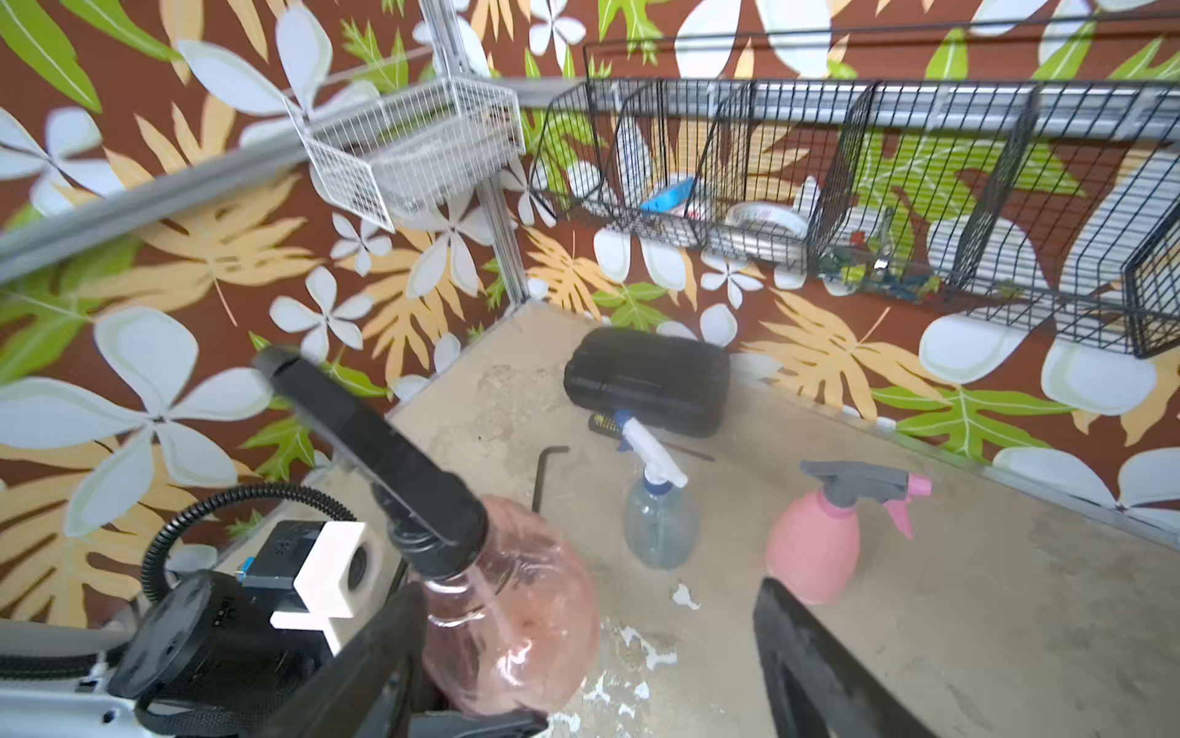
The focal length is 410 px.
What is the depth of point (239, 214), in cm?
53.2
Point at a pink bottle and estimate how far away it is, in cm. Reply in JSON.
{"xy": [813, 547], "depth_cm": 39.8}
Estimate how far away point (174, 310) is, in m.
0.509
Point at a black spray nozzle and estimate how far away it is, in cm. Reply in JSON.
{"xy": [436, 513], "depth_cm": 13.2}
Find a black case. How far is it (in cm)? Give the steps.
Pixel: (661, 377)
Opposite edges: (569, 360), (726, 395)
Apparent size = sqrt((726 - 569)**2 + (395 - 360)**2) = 161 px
Real size ~ 24.4 cm
Depth = focal length * real size / apparent size = 410 * 24.4 / 161 = 62.1 cm
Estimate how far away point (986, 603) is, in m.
0.430
